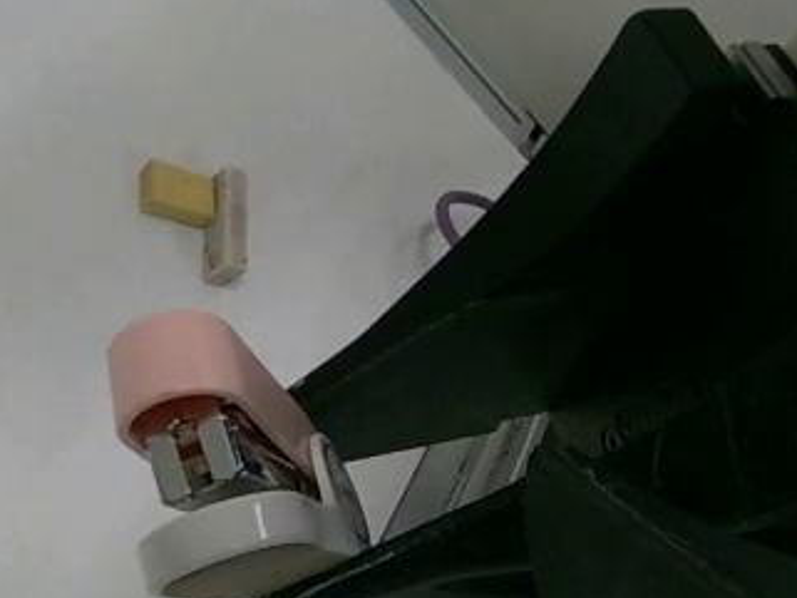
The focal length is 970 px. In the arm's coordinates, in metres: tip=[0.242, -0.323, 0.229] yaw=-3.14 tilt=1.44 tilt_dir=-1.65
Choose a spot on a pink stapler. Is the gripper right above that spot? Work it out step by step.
Pink stapler: pixel (256, 482)
Where the gripper would land: (224, 458)
Error right in the picture ≈ 0.007 m
Error up in the picture ≈ -0.003 m
Picture right, in the arm's axes = (cos(yaw), sin(yaw)) = (cos(-3.14), sin(-3.14)) = (-1.000, -0.002)
Picture up, in the arm's axes = (-sin(yaw), cos(yaw)) = (0.002, -1.000)
Move = error right × picture right + error up × picture up = 0.007 × (-1.000, -0.002) + (-0.003) × (0.002, -1.000) = (-0.007, 0.003) m
New position = tip + move = (0.242, -0.323) + (-0.007, 0.003) = (0.235, -0.320) m
Length of the move = √((-0.007)² + 0.003²) = 0.008 m
Lined up (within 0.02 m)? 0.008 < 0.02, so yes
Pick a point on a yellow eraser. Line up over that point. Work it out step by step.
Yellow eraser: pixel (175, 194)
Where the gripper would land: (224, 458)
Error right in the picture ≈ 0.084 m (measured in the arm's xy plane; from this camera angle, the point appears left of the landing spot)
Error up in the picture ≈ 0.214 m
Picture right, in the arm's axes = (cos(yaw), sin(yaw)) = (cos(-3.14), sin(-3.14)) = (-1.000, -0.002)
Picture up, in the arm's axes = (-sin(yaw), cos(yaw)) = (0.002, -1.000)
Move = error right × picture right + error up × picture up = 0.084 × (-1.000, -0.002) + 0.214 × (0.002, -1.000) = (-0.084, -0.214) m
New position = tip + move = (0.242, -0.323) + (-0.084, -0.214) = (0.158, -0.537) m
Length of the move = √((-0.084)² + (-0.214)²) = 0.230 m
Lined up to begin with (within 0.02 m)? 0.230 ≥ 0.02, so no
